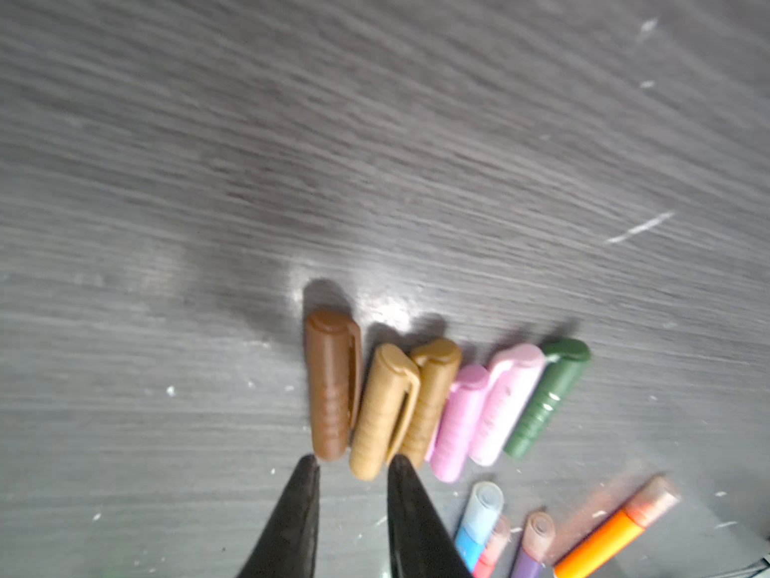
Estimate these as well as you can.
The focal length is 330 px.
The translucent peach cap @ [650, 504] is located 270 millimeters from the end effector's fingertips.
The brown cap @ [334, 338] is located 37 millimeters from the end effector's fingertips.
The green cap @ [566, 352] is located 91 millimeters from the end effector's fingertips.
